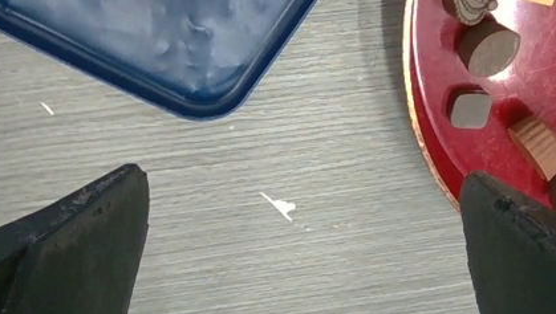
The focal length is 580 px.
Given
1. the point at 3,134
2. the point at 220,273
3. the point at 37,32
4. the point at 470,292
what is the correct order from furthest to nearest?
1. the point at 470,292
2. the point at 220,273
3. the point at 3,134
4. the point at 37,32

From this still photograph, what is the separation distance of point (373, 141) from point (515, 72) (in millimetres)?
75

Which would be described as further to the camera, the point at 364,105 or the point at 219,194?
the point at 219,194

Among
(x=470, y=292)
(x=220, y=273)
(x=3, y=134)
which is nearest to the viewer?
(x=3, y=134)

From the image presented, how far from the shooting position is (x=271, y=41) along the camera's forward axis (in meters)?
0.25

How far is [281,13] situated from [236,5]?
0.064 feet

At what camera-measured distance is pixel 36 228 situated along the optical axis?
0.10 metres

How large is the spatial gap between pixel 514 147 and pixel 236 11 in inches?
6.10

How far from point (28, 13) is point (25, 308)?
182 millimetres

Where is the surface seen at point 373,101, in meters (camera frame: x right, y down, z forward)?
(0.046, -0.027, 0.272)

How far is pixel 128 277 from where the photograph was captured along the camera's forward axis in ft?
0.45

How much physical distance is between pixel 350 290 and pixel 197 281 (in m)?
0.09

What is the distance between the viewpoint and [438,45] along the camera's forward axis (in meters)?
0.25

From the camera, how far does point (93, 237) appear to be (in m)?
0.12

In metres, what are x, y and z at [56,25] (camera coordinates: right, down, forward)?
(-0.093, -0.055, 0.242)

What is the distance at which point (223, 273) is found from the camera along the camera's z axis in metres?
0.32

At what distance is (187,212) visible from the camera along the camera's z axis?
299 mm

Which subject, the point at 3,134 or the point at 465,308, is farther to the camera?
the point at 465,308

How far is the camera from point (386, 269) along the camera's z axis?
327 mm

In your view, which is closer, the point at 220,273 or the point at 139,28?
the point at 139,28

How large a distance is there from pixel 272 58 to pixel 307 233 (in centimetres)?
10.7

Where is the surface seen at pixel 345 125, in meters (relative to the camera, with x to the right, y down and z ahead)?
(0.033, -0.016, 0.278)

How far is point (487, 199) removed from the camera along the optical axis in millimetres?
124
